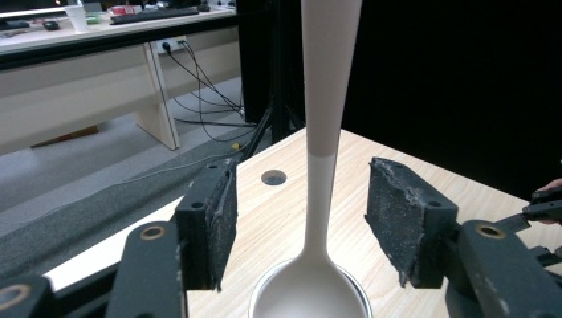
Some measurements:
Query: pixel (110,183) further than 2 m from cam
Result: no
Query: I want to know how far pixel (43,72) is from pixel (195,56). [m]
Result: 0.71
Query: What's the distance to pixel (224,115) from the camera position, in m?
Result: 2.12
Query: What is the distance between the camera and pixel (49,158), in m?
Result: 1.69
